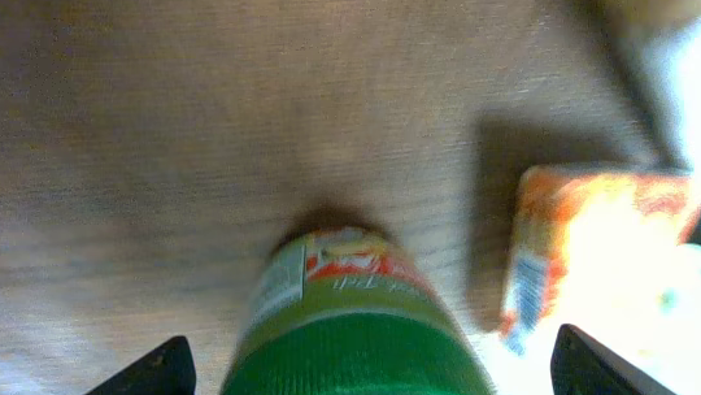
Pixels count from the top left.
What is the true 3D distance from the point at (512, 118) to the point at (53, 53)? 5.8 inches.
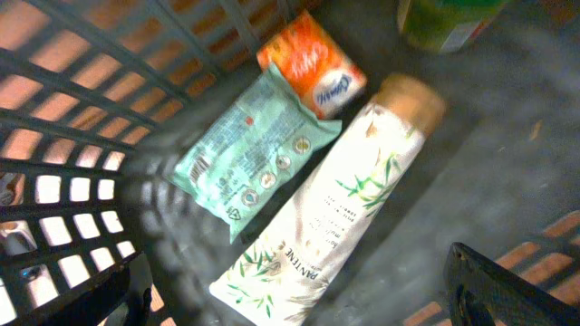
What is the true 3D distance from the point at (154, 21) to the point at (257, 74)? 4.1 inches.
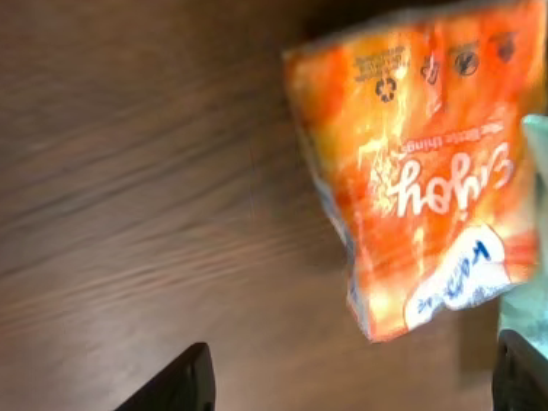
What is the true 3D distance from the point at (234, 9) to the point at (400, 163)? 2.1 inches.
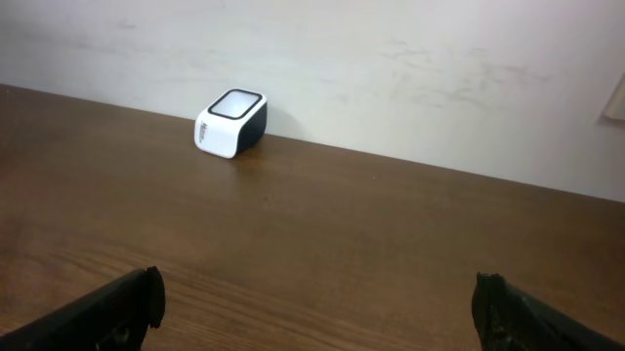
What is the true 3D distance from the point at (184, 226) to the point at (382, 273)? 9.3 inches.
